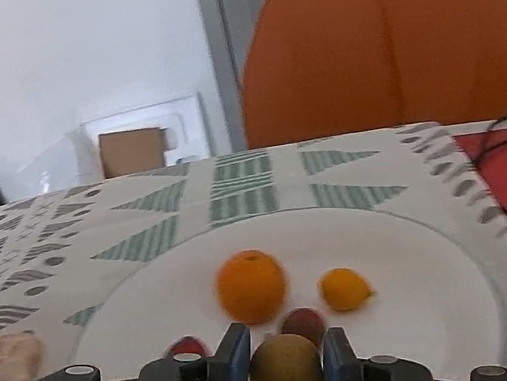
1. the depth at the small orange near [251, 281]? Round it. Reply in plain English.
The camera is 11 inches from the small orange near [251, 281].
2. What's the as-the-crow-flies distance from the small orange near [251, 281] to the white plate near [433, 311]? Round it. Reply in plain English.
4 inches or so.
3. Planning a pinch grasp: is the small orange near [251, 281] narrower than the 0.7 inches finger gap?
No.
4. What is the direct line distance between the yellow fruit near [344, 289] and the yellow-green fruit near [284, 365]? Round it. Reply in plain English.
Roughly 6 inches in a straight line.
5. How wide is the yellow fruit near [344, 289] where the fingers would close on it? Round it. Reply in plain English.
Just about 1 inch.
